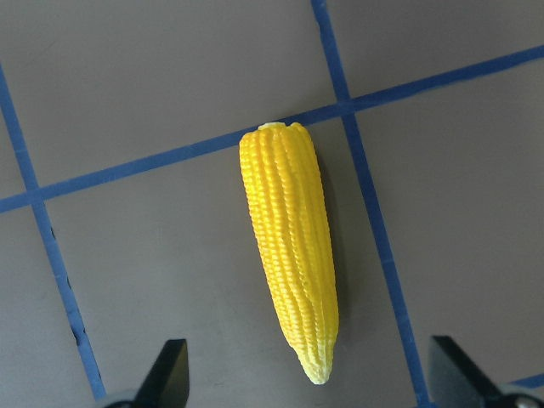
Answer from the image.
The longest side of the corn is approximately 7.2in.
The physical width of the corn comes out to 1.9in.
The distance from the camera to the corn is 9.7in.
